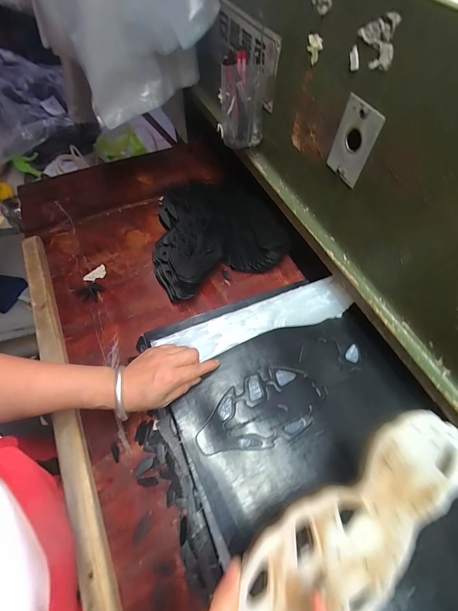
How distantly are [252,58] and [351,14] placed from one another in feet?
0.69

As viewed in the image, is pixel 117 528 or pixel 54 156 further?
pixel 54 156

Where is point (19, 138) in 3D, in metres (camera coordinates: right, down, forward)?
(-0.608, -0.483, 0.851)

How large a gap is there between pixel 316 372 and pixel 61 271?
49.9 centimetres

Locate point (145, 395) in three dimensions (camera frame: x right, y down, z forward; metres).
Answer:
(-0.103, 0.110, 0.362)

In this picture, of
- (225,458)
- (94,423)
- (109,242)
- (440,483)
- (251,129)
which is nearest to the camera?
(440,483)

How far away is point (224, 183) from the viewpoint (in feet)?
2.20

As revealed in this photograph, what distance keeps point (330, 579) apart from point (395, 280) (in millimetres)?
331

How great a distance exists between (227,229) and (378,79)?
32.3 centimetres

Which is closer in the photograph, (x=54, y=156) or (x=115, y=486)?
(x=115, y=486)

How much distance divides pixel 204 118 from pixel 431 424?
82.4 cm

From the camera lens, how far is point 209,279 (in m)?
0.54

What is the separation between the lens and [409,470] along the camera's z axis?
10.61 inches

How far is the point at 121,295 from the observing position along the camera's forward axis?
0.54 m

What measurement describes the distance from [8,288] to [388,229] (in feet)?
4.48

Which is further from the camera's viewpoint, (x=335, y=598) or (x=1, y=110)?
(x=1, y=110)

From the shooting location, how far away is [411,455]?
0.27 m

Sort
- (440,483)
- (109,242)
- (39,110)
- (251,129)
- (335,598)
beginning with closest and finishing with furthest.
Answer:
(335,598)
(440,483)
(251,129)
(109,242)
(39,110)

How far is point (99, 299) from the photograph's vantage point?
0.54m

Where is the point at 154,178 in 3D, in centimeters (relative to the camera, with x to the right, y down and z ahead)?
(-17.6, -29.7, 69.0)

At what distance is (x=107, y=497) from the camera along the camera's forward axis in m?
0.39

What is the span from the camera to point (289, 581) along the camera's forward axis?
235mm

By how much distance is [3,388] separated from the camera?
1.083 feet
